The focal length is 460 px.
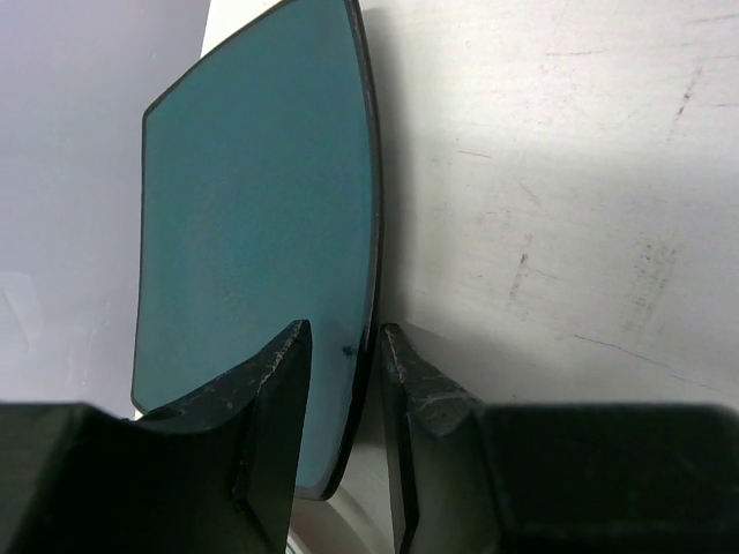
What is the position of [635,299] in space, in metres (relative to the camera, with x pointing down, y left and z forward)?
(0.004, -0.063, 0.103)

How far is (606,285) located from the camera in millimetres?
107

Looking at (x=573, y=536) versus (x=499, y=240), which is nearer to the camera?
(x=573, y=536)

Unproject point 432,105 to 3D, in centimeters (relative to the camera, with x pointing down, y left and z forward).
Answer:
(-5.6, -2.3, 14.5)

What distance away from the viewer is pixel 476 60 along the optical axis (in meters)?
0.134

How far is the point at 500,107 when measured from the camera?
12.8cm

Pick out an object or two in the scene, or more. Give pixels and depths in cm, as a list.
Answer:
- teal plate [254, 196]: 18.5 cm

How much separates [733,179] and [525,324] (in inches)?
2.13

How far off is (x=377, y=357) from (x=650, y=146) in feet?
0.322

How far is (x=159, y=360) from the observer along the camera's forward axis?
0.794ft

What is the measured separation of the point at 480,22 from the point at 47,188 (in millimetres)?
275

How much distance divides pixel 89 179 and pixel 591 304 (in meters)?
0.305

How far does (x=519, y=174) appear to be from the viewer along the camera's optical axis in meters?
0.123

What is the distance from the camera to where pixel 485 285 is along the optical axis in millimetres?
129

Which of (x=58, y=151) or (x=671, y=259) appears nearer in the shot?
(x=671, y=259)

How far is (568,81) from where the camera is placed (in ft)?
0.376

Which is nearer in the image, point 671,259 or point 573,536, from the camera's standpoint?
point 573,536

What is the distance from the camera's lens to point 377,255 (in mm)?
141
